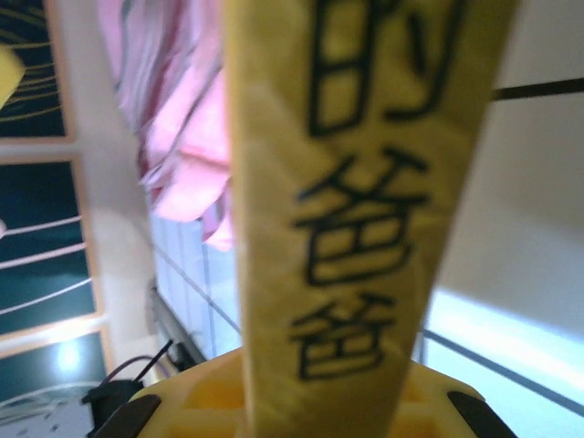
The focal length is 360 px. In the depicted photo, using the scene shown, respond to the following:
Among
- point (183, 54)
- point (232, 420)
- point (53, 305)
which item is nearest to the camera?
point (232, 420)

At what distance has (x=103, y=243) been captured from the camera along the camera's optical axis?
2.337 ft

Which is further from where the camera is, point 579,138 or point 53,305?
point 53,305

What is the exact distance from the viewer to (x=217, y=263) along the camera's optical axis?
1.273 ft

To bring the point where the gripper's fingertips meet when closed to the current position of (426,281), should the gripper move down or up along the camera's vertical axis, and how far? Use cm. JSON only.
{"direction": "up", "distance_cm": 2.6}

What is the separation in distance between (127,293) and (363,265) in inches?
31.80

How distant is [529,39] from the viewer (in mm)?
110

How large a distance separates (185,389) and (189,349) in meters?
0.523

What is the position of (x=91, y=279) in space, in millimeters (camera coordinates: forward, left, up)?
(714, 399, -113)

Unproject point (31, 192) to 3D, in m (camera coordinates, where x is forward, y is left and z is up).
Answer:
(0.633, 0.462, 0.055)

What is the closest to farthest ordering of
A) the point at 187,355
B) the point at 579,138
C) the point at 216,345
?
the point at 579,138, the point at 216,345, the point at 187,355

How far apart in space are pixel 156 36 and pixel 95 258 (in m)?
0.584

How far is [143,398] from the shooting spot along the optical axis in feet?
0.206

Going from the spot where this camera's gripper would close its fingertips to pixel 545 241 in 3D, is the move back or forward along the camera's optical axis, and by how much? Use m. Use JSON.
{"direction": "forward", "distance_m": 0.022}

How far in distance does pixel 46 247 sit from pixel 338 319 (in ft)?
2.514

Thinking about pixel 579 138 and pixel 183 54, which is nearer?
pixel 579 138

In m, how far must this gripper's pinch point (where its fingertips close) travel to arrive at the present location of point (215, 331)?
0.366

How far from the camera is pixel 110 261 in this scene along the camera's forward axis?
0.726 meters

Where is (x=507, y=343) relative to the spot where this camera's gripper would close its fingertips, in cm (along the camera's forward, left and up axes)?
(3.8, -7.7, -1.0)

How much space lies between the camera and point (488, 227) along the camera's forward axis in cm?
13.1

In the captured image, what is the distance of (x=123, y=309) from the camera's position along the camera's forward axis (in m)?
0.760

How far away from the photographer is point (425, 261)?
4.8cm

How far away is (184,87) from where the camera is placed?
8.85 inches

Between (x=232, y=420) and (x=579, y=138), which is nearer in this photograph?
(x=232, y=420)

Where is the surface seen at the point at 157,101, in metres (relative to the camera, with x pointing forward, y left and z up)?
(0.257, 0.096, 0.087)

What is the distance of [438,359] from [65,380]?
811 mm

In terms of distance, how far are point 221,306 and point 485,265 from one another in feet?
1.029
